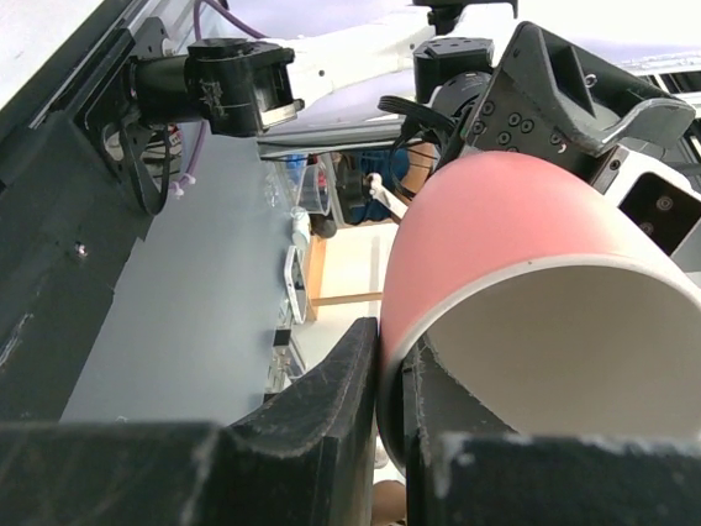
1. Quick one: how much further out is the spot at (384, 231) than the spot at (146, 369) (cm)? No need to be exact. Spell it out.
Two hundred seventy-nine centimetres.
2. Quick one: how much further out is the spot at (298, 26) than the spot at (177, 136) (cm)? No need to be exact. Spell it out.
Eighteen centimetres.
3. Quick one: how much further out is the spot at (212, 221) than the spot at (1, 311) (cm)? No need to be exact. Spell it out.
Thirty-three centimetres.
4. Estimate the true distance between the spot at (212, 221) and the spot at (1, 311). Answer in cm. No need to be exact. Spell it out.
Thirty-five centimetres.
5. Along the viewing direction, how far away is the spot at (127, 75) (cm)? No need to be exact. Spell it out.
Fifty-one centimetres.
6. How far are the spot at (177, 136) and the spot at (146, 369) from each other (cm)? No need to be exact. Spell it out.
Twenty-six centimetres.
